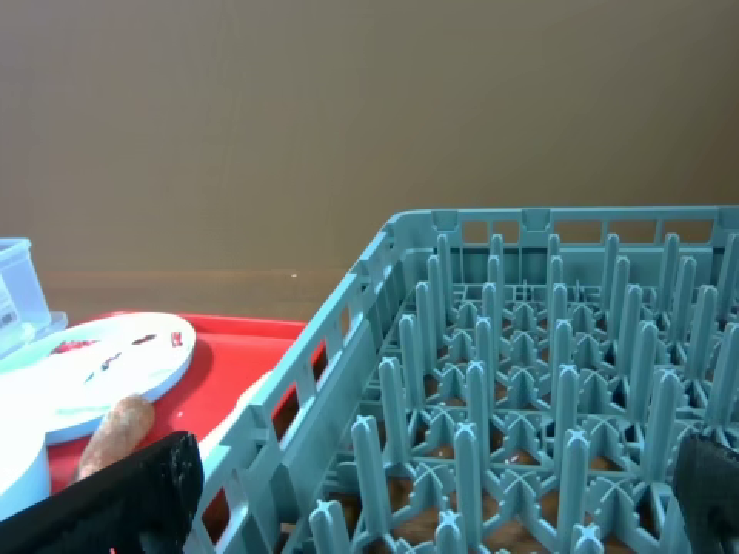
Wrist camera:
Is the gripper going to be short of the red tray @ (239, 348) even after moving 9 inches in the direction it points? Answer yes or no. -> yes
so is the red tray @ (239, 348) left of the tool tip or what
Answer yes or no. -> yes
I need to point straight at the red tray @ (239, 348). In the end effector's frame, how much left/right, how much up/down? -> 7.8 inches left and 7.8 inches down
